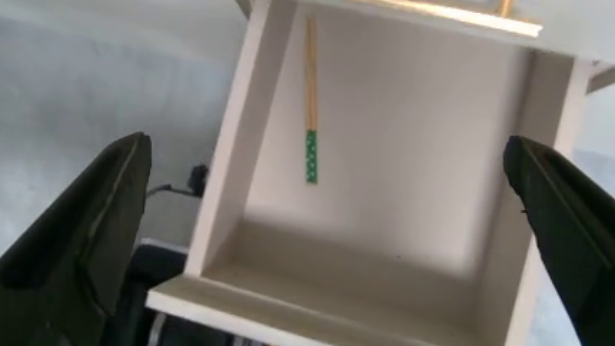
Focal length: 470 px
The range from the camera to point 102,95 is 108 cm.
Given point 365,312 and point 23,125, the farther one from the lens is point 23,125.
The depth of point 85,42 is 107 cm.
In camera coordinates, point 20,52 has a depth of 109 cm.
From where the picture was taken, point 210,276 is about 52 cm away.
A straight line from point 23,125 to point 365,312 would be 97 cm long.
The photo places point 402,316 at a depth of 59 cm.
